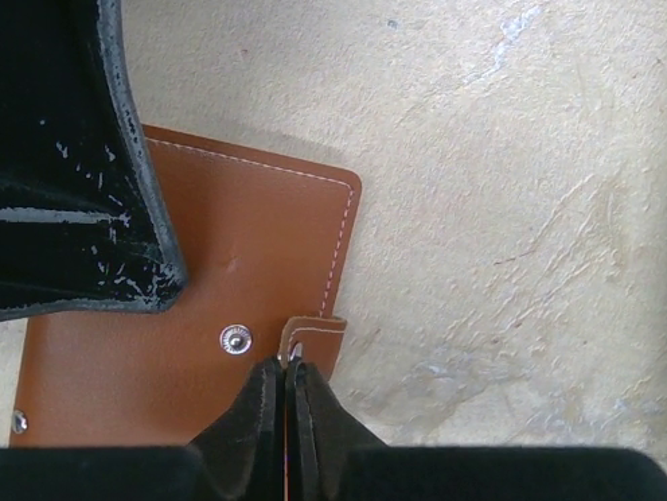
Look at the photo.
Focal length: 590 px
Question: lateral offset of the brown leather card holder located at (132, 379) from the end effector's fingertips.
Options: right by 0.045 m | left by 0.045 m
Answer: left by 0.045 m

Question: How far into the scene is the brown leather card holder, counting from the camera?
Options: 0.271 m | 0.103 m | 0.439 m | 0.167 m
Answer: 0.167 m

